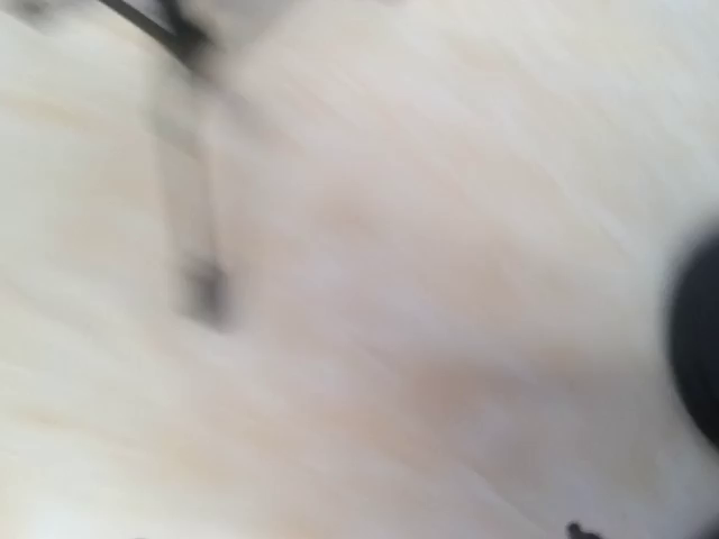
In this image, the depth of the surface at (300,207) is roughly 23.3 cm.
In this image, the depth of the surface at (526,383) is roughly 21.3 cm.
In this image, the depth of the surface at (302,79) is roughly 25.5 cm.
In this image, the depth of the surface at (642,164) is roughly 25.0 cm.
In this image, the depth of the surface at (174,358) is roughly 21.0 cm.
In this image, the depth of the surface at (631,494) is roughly 19.9 cm.
